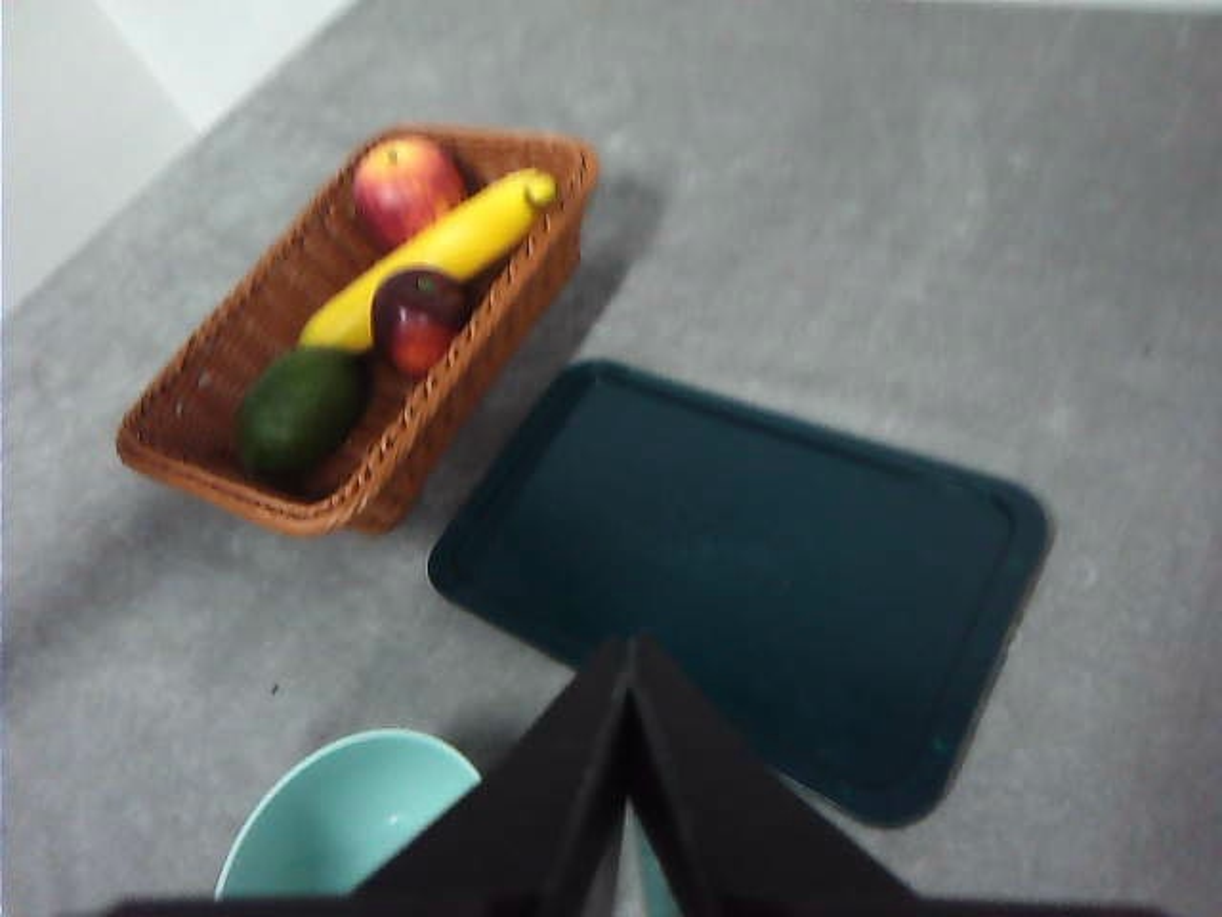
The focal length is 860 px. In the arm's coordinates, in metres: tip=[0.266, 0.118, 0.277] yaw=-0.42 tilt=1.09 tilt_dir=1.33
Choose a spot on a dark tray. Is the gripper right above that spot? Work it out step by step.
Dark tray: at (747, 572)
Going straight down, the gripper lands: below the picture
Offset right in the picture ≈ -0.017 m
Offset up in the picture ≈ 0.158 m
Picture right, in the arm's axes = (cos(yaw), sin(yaw)) = (cos(-0.42), sin(-0.42)) = (0.913, -0.408)
Picture up, in the arm's axes = (-sin(yaw), cos(yaw)) = (0.408, 0.913)
Move = offset right * picture right + offset up * picture up = -0.017 * (0.913, -0.408) + 0.158 * (0.408, 0.913) = (0.049, 0.151) m
Goal = tip + move = (0.266, 0.118) + (0.049, 0.151) = (0.315, 0.269) m
Distance to move = sqrt(0.049^2 + 0.151^2) = 0.159 m
Lined up (within 0.02 m)? 0.159 >= 0.02, so no
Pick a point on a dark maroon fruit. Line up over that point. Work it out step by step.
Dark maroon fruit: at (421, 318)
Going straight down, the gripper lands: below the picture
Offset right in the picture ≈ -0.172 m
Offset up in the picture ≈ 0.303 m
Picture right, in the arm's axes = (cos(yaw), sin(yaw)) = (cos(-0.42), sin(-0.42)) = (0.913, -0.408)
Picture up, in the arm's axes = (-sin(yaw), cos(yaw)) = (0.408, 0.913)
Move = offset right * picture right + offset up * picture up = -0.172 * (0.913, -0.408) + 0.303 * (0.408, 0.913) = (-0.033, 0.347) m
Goal = tip + move = (0.266, 0.118) + (-0.033, 0.347) = (0.233, 0.465) m
Distance to move = sqrt((-0.033)^2 + 0.347^2) = 0.349 m
Lined up already (within 0.02 m)? 0.349 >= 0.02, so no
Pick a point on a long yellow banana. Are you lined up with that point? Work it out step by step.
Long yellow banana: at (426, 256)
Going straight down, the gripper lands: below the picture
Offset right in the picture ≈ -0.177 m
Offset up in the picture ≈ 0.357 m
Picture right, in the arm's axes = (cos(yaw), sin(yaw)) = (cos(-0.42), sin(-0.42)) = (0.913, -0.408)
Picture up, in the arm's axes = (-sin(yaw), cos(yaw)) = (0.408, 0.913)
Move = offset right * picture right + offset up * picture up = -0.177 * (0.913, -0.408) + 0.357 * (0.408, 0.913) = (-0.016, 0.398) m
Goal = tip + move = (0.266, 0.118) + (-0.016, 0.398) = (0.250, 0.516) m
Distance to move = sqrt((-0.016)^2 + 0.398^2) = 0.398 m
Lined up (within 0.02 m)? 0.398 >= 0.02, so no
